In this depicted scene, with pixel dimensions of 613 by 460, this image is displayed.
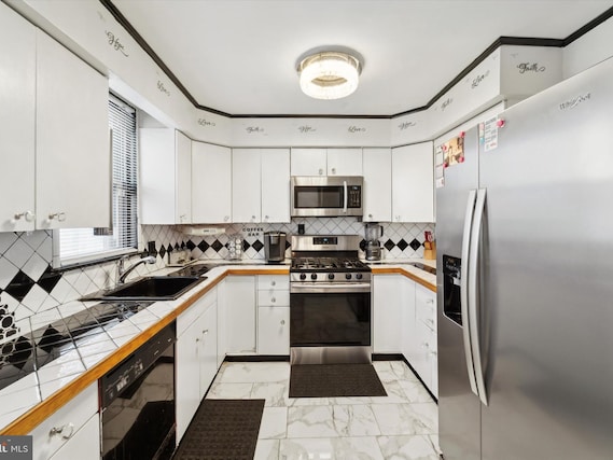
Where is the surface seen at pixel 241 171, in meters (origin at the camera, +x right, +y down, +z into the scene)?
(-0.70, -0.63, 2.91)

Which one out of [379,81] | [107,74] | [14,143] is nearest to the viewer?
[14,143]

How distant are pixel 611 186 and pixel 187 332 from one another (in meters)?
1.97

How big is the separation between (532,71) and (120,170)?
9.73ft

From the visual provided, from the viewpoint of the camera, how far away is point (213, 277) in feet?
7.33

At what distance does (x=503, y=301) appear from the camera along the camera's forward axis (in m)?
1.03

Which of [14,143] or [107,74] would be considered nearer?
[14,143]

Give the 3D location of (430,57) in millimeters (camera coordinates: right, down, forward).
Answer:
(860, -1198, 1893)

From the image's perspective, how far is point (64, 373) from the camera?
81 centimetres

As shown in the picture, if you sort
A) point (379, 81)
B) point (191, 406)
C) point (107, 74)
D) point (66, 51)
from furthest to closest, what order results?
1. point (379, 81)
2. point (191, 406)
3. point (107, 74)
4. point (66, 51)

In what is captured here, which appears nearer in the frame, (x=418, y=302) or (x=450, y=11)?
(x=450, y=11)

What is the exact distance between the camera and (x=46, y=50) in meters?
1.03

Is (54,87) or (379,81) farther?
(379,81)

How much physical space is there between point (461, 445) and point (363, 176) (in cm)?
230

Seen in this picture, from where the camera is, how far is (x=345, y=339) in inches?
103

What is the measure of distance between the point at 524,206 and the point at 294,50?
162 centimetres

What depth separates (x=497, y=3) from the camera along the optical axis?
4.72ft

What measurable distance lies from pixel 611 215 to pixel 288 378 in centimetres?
234

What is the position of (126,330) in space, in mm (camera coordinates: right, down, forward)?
(-773, 430, 1148)

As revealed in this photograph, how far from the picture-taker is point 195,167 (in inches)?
104

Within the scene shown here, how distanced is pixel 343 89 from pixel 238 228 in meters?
1.91

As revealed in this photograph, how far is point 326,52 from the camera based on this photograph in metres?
1.78

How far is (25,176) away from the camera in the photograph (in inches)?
37.2
